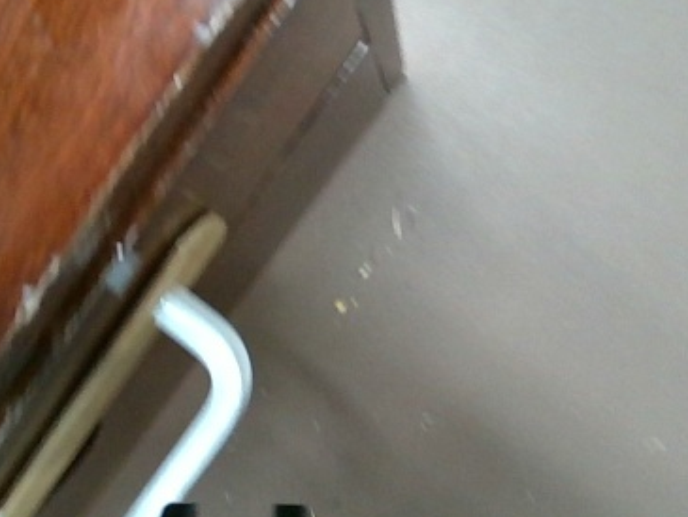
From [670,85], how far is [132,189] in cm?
25.4

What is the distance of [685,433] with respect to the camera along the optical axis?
0.313 m

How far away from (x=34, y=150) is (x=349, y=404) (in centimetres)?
23.3

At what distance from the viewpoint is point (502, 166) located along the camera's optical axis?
0.313 meters

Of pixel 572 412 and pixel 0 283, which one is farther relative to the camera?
pixel 572 412

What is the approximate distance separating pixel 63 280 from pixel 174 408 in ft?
0.747

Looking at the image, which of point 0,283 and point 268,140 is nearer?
point 0,283

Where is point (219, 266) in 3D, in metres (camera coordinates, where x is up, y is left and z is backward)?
(-0.003, 0.040, -0.234)

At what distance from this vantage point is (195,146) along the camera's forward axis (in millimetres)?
127

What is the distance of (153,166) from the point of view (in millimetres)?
120

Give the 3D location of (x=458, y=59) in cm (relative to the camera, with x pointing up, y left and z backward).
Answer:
(8.3, -4.7, -31.1)

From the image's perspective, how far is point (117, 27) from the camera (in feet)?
0.368

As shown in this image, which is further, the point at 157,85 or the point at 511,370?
the point at 511,370

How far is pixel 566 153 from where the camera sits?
12.20 inches

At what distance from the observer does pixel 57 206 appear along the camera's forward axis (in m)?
0.115

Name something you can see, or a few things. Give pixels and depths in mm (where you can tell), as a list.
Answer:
- drawer (300, 102)
- white bar handle (227, 399): 170 mm

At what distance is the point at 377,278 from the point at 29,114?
0.219 metres

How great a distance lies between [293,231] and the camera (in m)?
0.322
